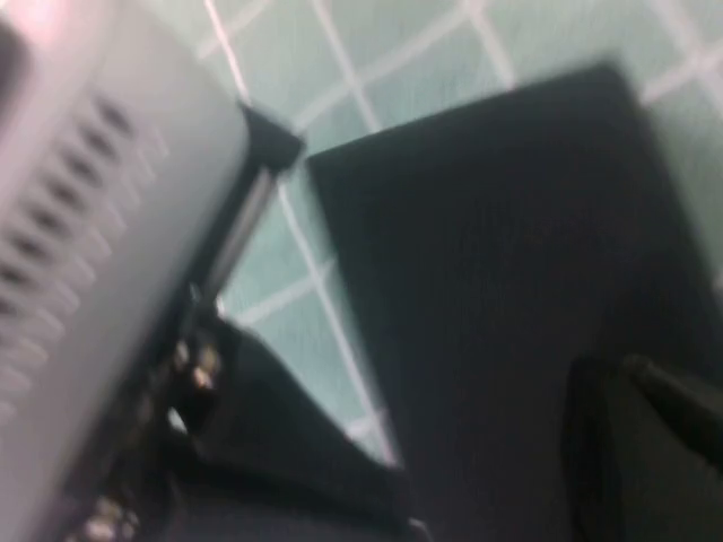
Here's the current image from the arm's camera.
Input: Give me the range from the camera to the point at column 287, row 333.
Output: Roughly 22.1 cm.
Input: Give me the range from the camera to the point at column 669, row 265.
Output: Roughly 16.4 cm.
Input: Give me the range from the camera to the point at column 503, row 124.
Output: Roughly 18.7 cm.
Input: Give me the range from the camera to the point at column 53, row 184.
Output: Roughly 6.2 cm.
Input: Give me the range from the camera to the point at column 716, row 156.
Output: Roughly 15.9 cm.
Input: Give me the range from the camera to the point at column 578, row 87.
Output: Roughly 17.7 cm.
